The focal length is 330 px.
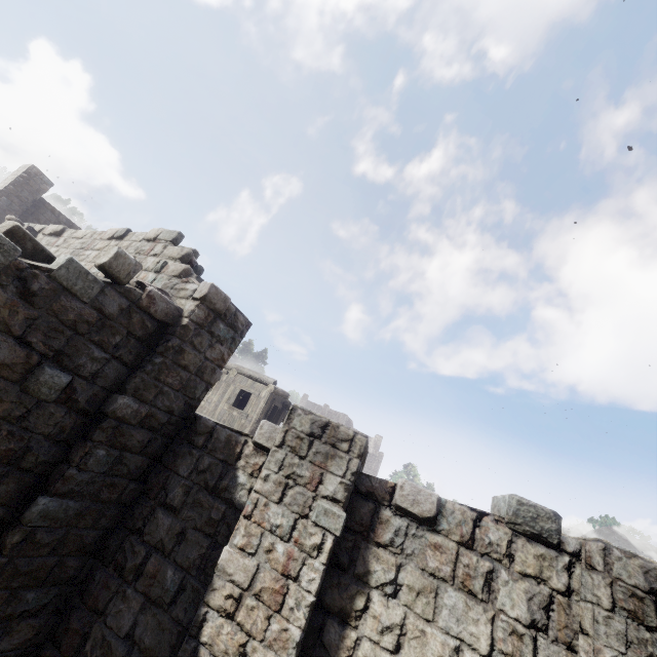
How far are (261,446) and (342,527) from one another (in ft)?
5.75

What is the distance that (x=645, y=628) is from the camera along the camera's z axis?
352cm

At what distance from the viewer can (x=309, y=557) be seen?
4160mm

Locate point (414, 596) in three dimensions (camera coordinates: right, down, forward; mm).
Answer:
(1087, 3403, 4164)

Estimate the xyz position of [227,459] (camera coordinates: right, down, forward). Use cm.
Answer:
(-163, 211, 529)

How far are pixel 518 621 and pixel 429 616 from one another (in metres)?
1.04

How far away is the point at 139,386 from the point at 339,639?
4274 mm

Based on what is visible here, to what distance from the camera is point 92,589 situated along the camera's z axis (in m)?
4.60

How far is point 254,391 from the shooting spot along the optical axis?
1611 cm

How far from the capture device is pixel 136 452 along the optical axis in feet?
16.5

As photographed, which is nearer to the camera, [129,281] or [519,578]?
[519,578]

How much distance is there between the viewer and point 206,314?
18.8 ft

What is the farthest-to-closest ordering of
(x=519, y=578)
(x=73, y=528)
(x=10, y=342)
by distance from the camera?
(x=73, y=528), (x=519, y=578), (x=10, y=342)

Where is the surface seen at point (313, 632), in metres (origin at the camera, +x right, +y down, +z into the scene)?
(-0.19, 3.80, 4.10)

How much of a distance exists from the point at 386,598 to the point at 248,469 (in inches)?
99.8

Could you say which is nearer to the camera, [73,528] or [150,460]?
[73,528]

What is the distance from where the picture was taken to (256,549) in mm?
4270

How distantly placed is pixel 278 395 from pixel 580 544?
14075 mm

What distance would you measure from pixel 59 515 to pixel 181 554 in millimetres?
1663

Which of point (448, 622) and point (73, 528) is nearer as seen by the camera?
point (448, 622)

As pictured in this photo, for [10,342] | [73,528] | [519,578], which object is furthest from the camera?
[73,528]

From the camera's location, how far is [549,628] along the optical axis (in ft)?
12.7

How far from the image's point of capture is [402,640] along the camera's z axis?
3975 mm
